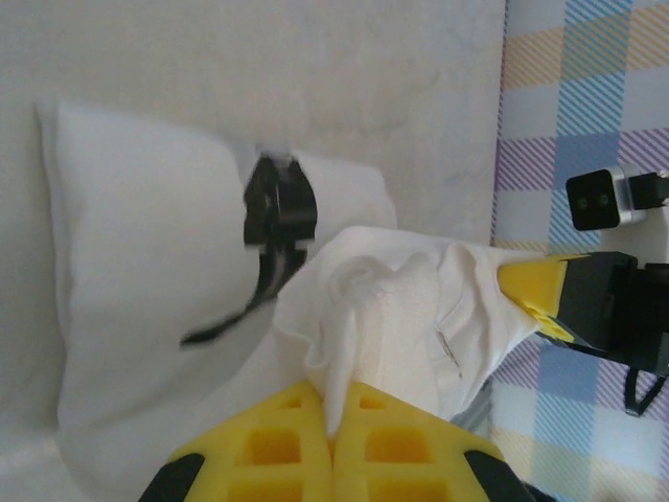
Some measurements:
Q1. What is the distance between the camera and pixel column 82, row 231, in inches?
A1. 6.8 in

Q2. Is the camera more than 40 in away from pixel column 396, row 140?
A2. no

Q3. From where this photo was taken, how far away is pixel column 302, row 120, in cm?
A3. 28.6 cm

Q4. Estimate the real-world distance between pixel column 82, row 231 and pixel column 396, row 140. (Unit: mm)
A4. 298 mm

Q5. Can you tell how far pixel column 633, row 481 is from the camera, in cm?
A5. 64.2 cm

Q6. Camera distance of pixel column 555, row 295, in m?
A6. 0.239 m

